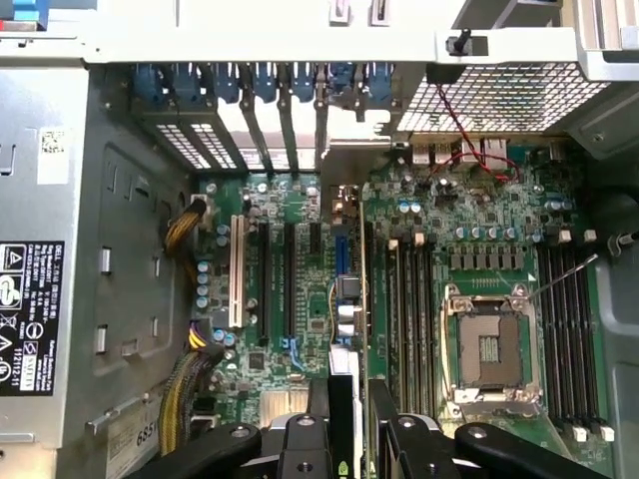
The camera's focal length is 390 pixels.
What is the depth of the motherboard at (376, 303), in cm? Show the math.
Actual size ~ 32.0 cm
Endpoints: (195, 298), (598, 310)
Size in pixels = sqrt((598 - 195)**2 + (310 - 298)**2) = 403 px
Depth = focal length * actual size / size in pixels = 390 * 32.0 / 403 = 31.0 cm
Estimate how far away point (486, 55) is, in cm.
17.8
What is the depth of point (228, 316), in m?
0.30
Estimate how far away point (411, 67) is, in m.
0.21
